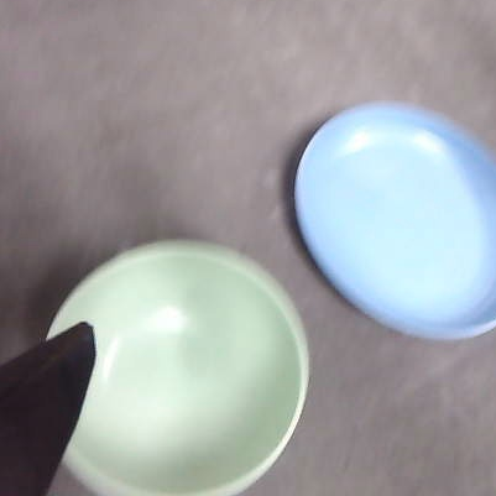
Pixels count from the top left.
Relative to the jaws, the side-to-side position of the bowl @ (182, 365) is 7.6 centimeters to the left.
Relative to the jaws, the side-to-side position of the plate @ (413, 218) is 8.6 centimeters to the right.
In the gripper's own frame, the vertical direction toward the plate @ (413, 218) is down.
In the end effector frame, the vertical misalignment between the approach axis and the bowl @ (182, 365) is 14.4 centimeters down.
